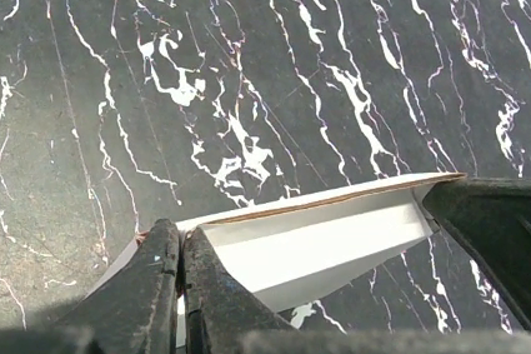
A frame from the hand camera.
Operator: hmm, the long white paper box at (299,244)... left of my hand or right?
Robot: Right
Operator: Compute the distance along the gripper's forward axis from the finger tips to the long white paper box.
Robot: Around 1.6 cm
